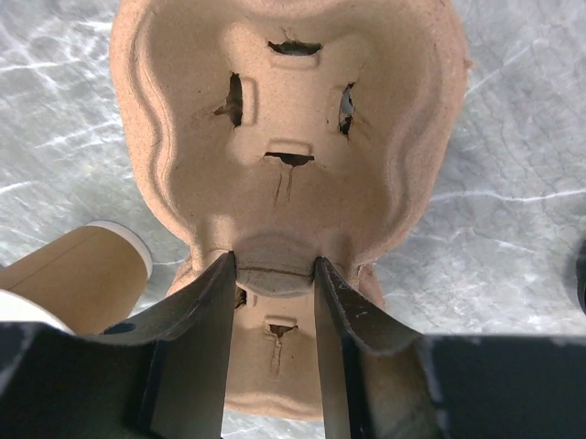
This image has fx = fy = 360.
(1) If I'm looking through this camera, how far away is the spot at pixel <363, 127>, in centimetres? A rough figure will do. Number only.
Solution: 14
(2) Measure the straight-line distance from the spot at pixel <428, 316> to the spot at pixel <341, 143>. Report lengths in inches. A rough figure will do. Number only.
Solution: 6
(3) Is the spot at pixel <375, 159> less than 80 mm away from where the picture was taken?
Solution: No.
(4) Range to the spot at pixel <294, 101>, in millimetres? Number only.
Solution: 150
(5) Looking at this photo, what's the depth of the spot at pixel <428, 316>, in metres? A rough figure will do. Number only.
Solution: 0.25
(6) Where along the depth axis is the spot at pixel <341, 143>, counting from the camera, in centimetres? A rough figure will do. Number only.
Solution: 15
